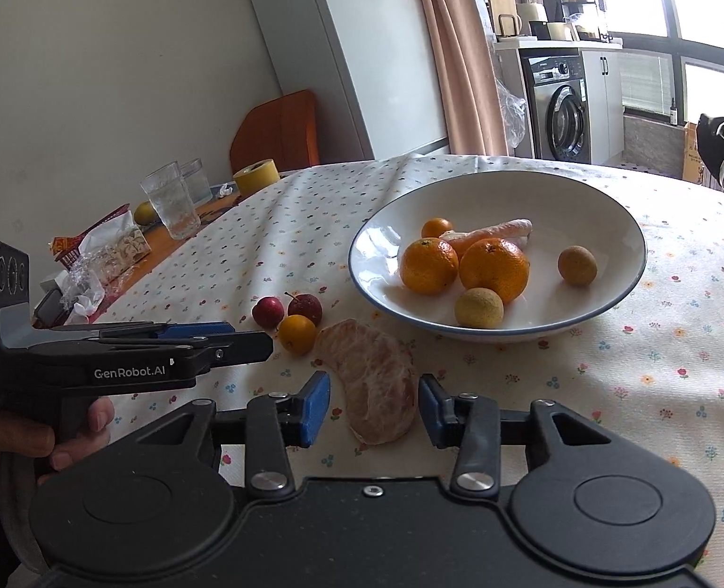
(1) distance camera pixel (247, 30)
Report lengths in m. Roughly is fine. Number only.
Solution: 1.07
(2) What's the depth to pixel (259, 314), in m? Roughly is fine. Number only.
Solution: 0.26
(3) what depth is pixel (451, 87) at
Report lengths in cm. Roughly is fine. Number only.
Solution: 103
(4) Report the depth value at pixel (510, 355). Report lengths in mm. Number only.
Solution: 183
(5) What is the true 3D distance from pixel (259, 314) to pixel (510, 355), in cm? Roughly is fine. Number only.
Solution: 18
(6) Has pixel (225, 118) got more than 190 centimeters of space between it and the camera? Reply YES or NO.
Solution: NO
